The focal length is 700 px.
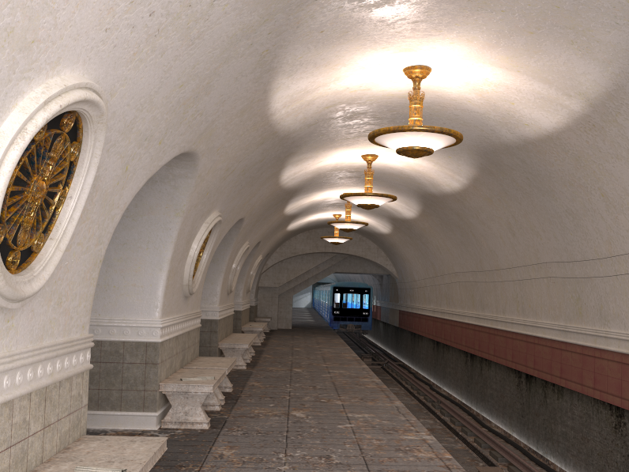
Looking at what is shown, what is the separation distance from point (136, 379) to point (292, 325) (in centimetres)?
2403

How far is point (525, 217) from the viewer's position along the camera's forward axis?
427 inches

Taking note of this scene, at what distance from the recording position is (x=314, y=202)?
18.0 m

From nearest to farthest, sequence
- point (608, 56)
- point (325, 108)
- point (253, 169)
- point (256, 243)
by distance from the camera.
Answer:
1. point (608, 56)
2. point (325, 108)
3. point (253, 169)
4. point (256, 243)

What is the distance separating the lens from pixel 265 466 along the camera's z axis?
6332mm

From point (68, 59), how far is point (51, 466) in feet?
7.86

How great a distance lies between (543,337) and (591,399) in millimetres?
1763

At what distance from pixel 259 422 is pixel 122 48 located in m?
5.64

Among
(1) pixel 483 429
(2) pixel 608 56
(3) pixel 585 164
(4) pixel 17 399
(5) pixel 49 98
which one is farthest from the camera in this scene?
(1) pixel 483 429

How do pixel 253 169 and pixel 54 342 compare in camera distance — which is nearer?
pixel 54 342

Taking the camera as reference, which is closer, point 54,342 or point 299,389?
point 54,342

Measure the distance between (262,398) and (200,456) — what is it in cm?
363

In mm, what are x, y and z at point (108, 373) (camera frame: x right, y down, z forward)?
(-2295, 1535, 7840)

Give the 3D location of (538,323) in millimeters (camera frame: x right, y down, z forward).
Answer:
(3728, 1459, 11527)

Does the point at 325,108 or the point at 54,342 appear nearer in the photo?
the point at 54,342

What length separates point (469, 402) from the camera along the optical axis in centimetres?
1629

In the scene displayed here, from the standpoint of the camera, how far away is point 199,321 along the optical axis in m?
11.1

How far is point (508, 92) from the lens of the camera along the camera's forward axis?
7661mm

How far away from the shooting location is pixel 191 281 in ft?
30.2

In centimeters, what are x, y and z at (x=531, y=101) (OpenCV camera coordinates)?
(236, -146, 760)

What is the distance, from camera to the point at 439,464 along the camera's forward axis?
6.57 m

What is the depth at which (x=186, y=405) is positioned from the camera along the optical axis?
7.98 meters

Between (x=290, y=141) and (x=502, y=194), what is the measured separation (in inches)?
145
